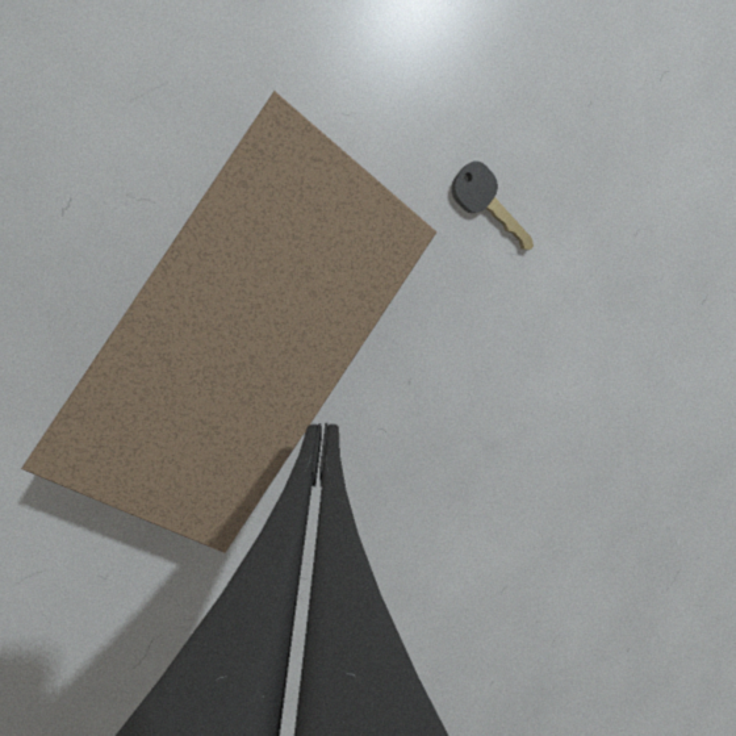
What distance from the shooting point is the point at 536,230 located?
0.627ft

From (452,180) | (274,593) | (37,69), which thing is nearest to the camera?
(274,593)

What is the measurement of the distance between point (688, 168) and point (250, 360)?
23.2 centimetres

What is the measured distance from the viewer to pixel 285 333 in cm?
13.8

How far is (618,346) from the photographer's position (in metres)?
0.22

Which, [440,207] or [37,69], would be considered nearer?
[37,69]

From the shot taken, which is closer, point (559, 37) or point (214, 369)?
point (214, 369)

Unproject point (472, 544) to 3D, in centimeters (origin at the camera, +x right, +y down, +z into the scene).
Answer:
(5.3, 8.9, 21.2)

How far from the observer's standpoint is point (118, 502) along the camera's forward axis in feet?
0.43

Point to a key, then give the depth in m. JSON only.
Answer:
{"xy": [484, 199], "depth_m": 0.177}

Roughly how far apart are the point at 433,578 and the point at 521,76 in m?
0.23

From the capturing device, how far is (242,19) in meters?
0.14

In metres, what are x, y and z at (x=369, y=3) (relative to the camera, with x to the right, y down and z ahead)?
(0.001, -0.134, 0.154)

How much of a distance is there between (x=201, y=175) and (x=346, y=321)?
0.240 ft

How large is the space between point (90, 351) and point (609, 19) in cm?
25.2

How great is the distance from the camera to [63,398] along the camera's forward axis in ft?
0.48

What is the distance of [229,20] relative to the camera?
0.14m

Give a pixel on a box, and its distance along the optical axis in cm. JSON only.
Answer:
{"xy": [235, 334], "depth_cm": 13.3}

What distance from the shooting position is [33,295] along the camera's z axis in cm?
14.0
